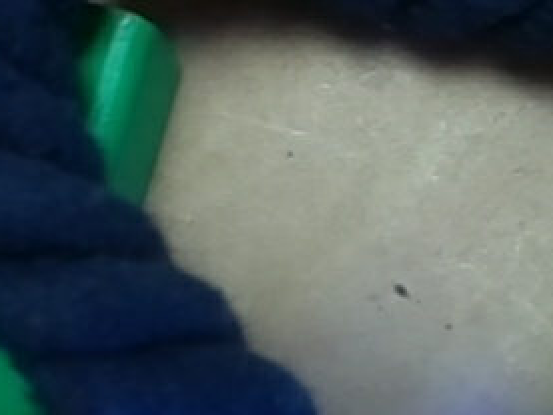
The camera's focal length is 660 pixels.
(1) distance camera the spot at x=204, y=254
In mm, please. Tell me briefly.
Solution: Close to 96 mm.
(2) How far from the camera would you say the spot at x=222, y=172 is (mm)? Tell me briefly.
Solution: 97 mm or so.
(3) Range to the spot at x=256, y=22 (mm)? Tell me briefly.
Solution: 98 mm or so.
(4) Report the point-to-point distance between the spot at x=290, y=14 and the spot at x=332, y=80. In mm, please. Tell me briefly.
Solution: approx 12 mm
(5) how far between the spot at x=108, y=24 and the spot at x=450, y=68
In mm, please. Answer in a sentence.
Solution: The distance is about 47 mm.
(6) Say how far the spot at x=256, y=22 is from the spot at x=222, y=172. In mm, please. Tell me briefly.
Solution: About 23 mm.
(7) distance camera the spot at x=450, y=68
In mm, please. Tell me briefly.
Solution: Somewhere near 95 mm.
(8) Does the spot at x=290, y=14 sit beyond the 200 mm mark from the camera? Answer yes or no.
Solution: No.
